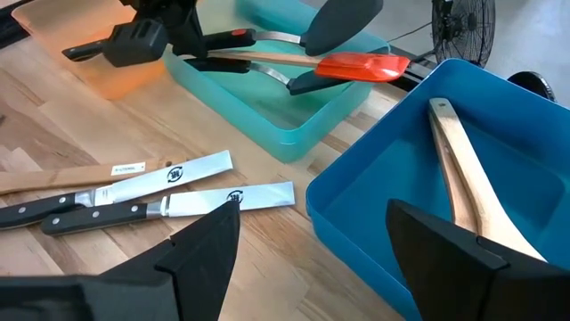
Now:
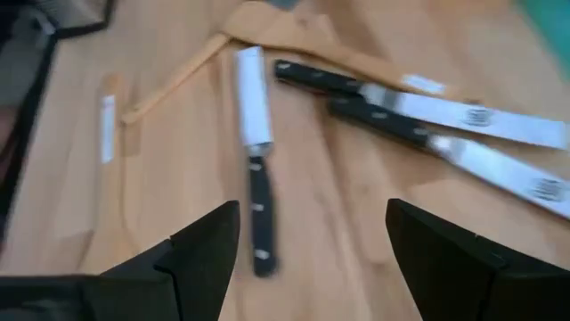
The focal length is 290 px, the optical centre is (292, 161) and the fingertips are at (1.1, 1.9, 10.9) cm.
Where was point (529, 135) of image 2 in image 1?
[210, 168]
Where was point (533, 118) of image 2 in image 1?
[210, 155]
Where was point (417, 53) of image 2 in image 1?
[117, 146]
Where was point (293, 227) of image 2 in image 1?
out of view
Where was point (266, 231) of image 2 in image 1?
out of view
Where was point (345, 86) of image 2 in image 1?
[57, 205]
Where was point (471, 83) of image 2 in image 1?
[165, 150]
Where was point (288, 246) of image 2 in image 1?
out of view
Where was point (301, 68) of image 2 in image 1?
[6, 210]
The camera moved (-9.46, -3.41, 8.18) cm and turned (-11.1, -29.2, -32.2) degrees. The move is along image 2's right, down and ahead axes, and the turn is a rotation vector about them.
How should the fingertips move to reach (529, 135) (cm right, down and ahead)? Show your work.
In image 1: (210, 168)
Lens distortion: small
Corrected for the turn = (210, 168) rotated by (11.1, 29.2, 32.2) degrees = (379, 109)
Shift in x = 379 - 529 = -150 px
Pixels from centre = 379 - 292 = 87 px
Depth = (focal length * move right - pixels from centre * move ahead) / shift = (290 * (-9.46) - 87 * 8.18) / (-150) = (-2743.4 - 711.66) / (-150) = -3455.06 / (-150) = 23.0 cm
Right of the camera ≈ 19.1 cm
Down from the camera ≈ -2.1 cm
Offset = (right, down, depth) - fingertips = (19.1, -2.1, 23.0) - (1.1, 1.9, 10.9) = (18.0, -4.0, 12.1) cm
Would the fingertips close on that exact spot? no
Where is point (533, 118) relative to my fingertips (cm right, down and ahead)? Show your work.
In image 1: (210, 155)
Lens distortion: small
Corrected for the turn = (210, 155) rotated by (11.1, 29.2, 32.2) degrees = (386, 97)
Shift in x = 386 - 533 = -147 px
Pixels from centre = 386 - 292 = 94 px
Depth = (focal length * move right - pixels from centre * move ahead) / shift = (290 * (-9.46) - 94 * 8.18) / (-147) = (-2743.4 - 768.92) / (-147) = -3512.32 / (-147) = 23.9 cm
Right of the camera ≈ 20.2 cm
Down from the camera ≈ -3.6 cm
Offset = (right, down, depth) - fingertips = (20.2, -3.6, 23.9) - (1.1, 1.9, 10.9) = (19.1, -5.5, 13.0) cm
Would the fingertips close on that exact spot? no
